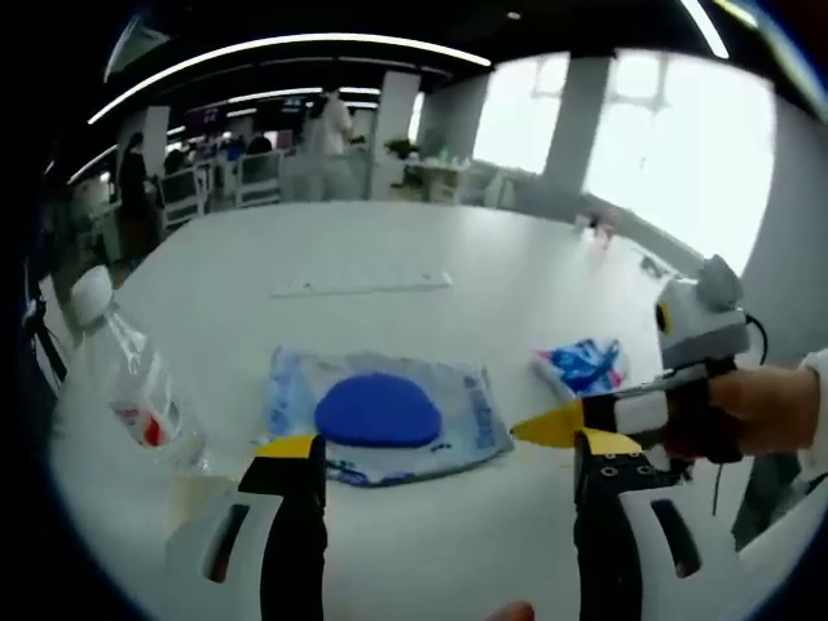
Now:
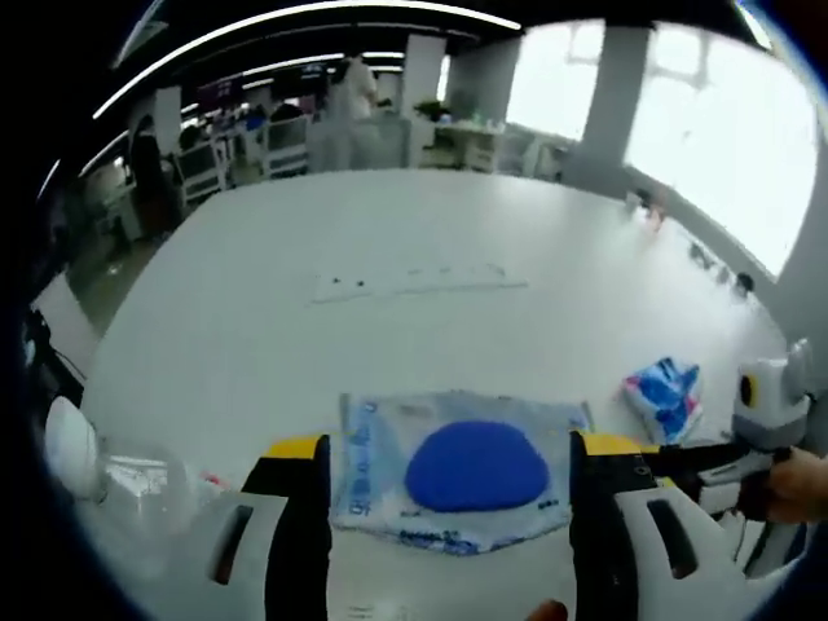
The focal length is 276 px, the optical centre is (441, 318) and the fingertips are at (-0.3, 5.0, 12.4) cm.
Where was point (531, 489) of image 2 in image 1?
[423, 433]
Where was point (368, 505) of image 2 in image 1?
[282, 432]
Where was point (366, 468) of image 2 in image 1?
[285, 404]
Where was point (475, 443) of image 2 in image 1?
[376, 391]
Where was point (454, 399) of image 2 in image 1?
[363, 358]
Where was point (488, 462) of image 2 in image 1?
[385, 406]
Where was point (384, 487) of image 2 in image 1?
[297, 420]
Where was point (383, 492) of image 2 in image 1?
[295, 424]
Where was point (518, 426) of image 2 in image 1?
[416, 381]
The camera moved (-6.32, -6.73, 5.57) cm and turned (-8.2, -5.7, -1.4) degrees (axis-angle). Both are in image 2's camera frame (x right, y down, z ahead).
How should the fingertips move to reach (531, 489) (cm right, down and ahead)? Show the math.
Same point in image 1: (423, 433)
Lens distortion: too large to triangulate
Depth by eye ≈ 17.3 cm
Right of the camera ≈ 6.9 cm
Down from the camera ≈ 13.1 cm
From the fingertips = (right, down, depth) − fingertips = (6.9, 13.1, 17.3) − (-0.3, 5.0, 12.4) = (7.2, 8.1, 4.9) cm
If I closed now, would that point be between the fingertips? no
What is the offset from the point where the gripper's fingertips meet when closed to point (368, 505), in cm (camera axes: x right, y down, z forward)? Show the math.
Same point in image 1: (282, 432)
Lens distortion: too large to triangulate
Depth by eye ≈ 15.4 cm
Right of the camera ≈ -5.1 cm
Down from the camera ≈ 12.9 cm
From the fingertips = (right, down, depth) − fingertips = (-5.1, 12.9, 15.4) − (-0.3, 5.0, 12.4) = (-4.8, 7.9, 3.0) cm
If I closed now, would that point be between the fingertips? no
